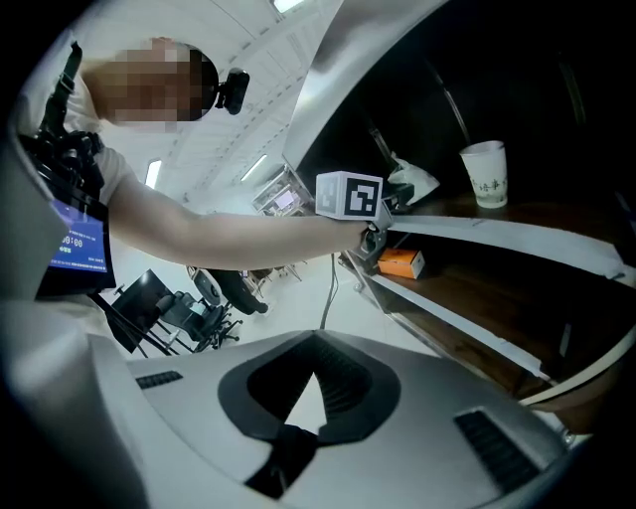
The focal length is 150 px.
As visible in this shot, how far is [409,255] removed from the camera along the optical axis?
47.9cm

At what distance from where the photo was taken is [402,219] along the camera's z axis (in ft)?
0.937

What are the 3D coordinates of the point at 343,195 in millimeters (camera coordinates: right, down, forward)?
(35, -76, 189)

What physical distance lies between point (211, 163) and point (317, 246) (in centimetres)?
400.5

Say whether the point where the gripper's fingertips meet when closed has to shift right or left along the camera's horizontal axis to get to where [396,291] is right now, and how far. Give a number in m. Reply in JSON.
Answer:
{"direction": "right", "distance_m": 0.309}

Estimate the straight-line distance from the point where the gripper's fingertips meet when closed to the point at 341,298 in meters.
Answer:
1.298

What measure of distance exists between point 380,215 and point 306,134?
0.777ft

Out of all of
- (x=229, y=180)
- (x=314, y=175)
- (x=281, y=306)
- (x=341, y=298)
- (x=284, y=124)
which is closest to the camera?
(x=314, y=175)

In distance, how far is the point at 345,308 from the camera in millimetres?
1215

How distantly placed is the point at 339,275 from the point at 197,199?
394.2 cm

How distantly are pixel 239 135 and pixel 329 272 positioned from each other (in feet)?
11.039

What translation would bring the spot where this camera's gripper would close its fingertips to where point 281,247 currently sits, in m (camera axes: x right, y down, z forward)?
(-0.040, -0.061, 0.088)

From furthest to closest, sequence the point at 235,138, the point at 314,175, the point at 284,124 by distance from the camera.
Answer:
the point at 284,124 → the point at 235,138 → the point at 314,175

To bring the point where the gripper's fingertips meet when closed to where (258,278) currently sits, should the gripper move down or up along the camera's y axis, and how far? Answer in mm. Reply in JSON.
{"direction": "down", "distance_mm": 479}

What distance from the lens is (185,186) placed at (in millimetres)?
2652

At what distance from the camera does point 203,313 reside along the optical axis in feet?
6.984

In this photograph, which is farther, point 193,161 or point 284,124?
point 284,124

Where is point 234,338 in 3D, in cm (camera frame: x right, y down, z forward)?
(-127.4, 131.6, 194.6)

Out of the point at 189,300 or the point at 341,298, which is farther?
the point at 189,300

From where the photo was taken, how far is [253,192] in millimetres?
4196

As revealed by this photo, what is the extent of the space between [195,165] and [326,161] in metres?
3.443

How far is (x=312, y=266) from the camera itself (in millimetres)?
2257

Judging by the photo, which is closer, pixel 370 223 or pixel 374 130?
pixel 370 223

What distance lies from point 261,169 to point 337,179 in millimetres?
4496

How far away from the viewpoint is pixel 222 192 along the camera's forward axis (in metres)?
3.557

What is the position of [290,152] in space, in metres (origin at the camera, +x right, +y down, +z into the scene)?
(-0.078, -0.297, 0.392)

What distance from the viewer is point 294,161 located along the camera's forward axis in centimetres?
41.7
